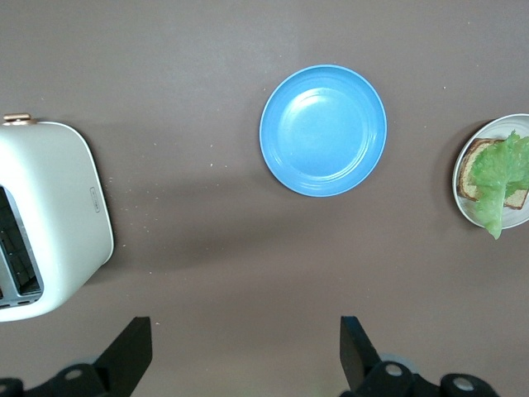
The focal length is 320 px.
pos of the white toaster relative to cam, x right, y up, z backward, in millimeters

(-244, -7, -373)

